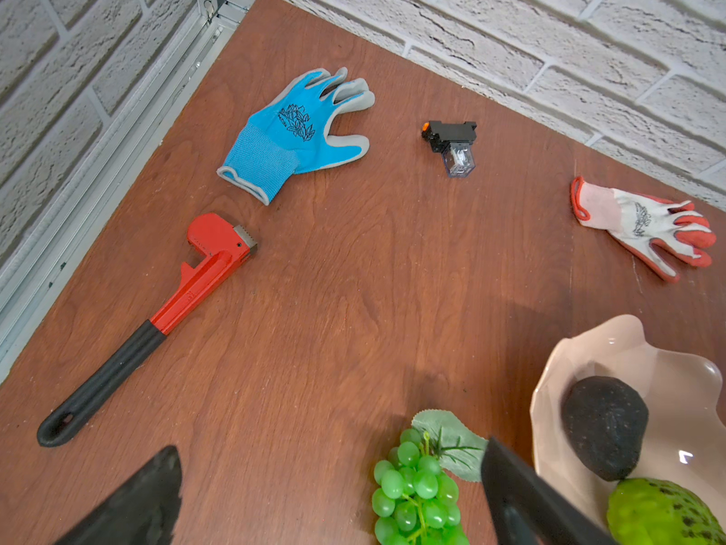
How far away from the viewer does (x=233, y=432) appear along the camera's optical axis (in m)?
0.256

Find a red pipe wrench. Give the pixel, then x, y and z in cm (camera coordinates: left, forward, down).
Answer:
[169, 316], at (17.5, 25.9, 3.8)

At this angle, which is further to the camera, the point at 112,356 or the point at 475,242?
the point at 475,242

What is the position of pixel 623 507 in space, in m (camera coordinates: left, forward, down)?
(-0.241, 0.304, 0.206)

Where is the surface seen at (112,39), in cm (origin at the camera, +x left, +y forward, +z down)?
(27.8, 31.8, -24.2)

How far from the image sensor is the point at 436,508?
241 mm

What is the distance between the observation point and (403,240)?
37.1cm

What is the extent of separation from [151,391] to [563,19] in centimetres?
61.3

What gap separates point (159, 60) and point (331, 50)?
0.774ft

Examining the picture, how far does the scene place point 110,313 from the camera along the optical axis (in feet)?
0.843

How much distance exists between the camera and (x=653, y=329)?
1.414ft

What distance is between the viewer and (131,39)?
1.127 feet

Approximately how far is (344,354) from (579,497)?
262 millimetres

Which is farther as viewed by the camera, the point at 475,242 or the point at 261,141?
the point at 475,242

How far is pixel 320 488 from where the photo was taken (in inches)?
10.29

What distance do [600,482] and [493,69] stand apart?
50.7 centimetres

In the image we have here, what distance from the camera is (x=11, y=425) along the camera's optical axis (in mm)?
212

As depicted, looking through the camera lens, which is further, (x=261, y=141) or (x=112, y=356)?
(x=261, y=141)
